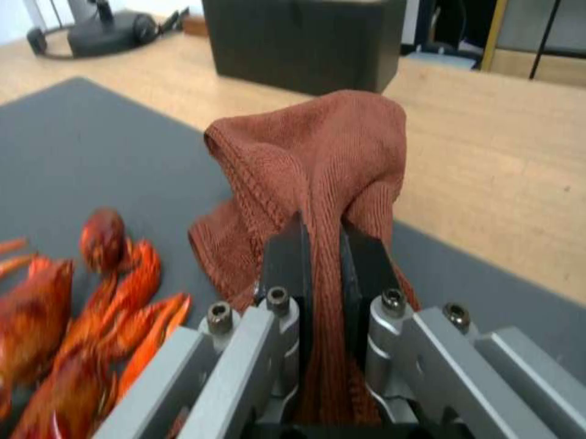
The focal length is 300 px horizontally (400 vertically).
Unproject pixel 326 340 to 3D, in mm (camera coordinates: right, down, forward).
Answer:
(12, 32, 106)

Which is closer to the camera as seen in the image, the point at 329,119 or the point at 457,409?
the point at 457,409

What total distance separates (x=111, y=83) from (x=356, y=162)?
42.1 cm

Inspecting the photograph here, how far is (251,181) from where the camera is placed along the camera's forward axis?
0.149 metres

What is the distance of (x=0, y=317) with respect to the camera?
0.134 meters

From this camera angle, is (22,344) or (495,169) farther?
(495,169)

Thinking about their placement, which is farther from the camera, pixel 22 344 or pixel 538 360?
pixel 22 344

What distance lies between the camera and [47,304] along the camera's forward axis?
14.7 centimetres

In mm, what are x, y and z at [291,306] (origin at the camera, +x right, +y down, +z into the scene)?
(-1, 19, 87)

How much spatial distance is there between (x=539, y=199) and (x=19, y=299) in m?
0.324

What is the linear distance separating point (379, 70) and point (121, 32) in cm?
44.9

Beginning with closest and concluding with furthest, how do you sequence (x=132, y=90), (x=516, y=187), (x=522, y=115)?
(x=516, y=187) < (x=522, y=115) < (x=132, y=90)

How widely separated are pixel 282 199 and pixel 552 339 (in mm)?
145

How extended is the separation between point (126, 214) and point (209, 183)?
0.215 feet

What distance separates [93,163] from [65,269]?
14.8 cm

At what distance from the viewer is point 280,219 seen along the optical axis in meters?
0.140

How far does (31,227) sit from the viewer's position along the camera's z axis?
0.225 metres

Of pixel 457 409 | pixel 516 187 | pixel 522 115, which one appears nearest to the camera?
pixel 457 409

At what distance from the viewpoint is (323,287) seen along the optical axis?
0.370 ft

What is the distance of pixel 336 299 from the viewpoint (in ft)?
0.365

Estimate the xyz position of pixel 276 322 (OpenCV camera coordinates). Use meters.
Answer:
(-0.004, 0.020, 0.077)

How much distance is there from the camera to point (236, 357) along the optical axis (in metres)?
0.066

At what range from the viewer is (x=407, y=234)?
200mm
